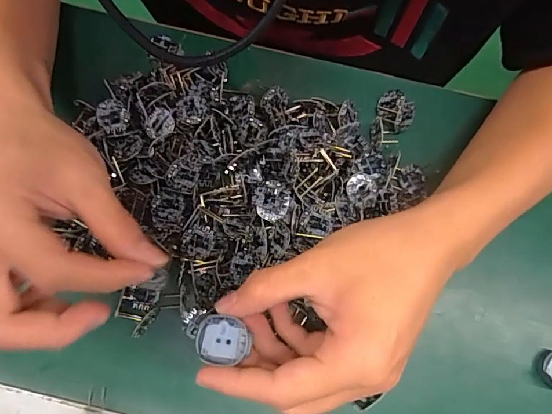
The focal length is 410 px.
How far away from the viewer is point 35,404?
27.8cm

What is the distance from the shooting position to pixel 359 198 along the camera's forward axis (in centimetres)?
29.8

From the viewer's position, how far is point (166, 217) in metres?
0.281

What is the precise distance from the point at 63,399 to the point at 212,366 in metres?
0.147

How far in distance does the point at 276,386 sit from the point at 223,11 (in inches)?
11.28

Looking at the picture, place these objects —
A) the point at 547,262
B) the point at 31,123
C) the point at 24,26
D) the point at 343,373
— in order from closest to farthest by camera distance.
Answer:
the point at 343,373 → the point at 31,123 → the point at 24,26 → the point at 547,262

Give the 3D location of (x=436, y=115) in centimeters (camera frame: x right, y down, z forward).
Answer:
(13.7, -7.9, 35.9)

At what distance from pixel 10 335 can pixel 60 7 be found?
10.14 inches

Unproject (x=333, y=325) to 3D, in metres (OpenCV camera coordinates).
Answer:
(0.026, 0.054, 0.190)

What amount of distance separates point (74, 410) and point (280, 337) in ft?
0.517

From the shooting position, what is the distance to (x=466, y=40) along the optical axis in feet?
1.011

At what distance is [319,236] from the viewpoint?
280 mm

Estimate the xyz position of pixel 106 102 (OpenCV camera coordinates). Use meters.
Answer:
(-0.123, -0.076, 0.300)

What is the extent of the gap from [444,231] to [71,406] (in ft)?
0.868

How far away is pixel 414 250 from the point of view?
19.9cm

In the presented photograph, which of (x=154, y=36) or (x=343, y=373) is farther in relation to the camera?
(x=154, y=36)

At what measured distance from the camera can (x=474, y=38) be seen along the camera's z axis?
304 millimetres

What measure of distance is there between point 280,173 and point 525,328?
21.4 centimetres

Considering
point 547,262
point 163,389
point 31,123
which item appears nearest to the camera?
point 31,123

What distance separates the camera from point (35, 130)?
0.200 meters

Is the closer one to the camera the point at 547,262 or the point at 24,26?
the point at 24,26

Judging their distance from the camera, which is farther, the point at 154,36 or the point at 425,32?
the point at 154,36

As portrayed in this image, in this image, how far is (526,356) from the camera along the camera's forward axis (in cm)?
30.7
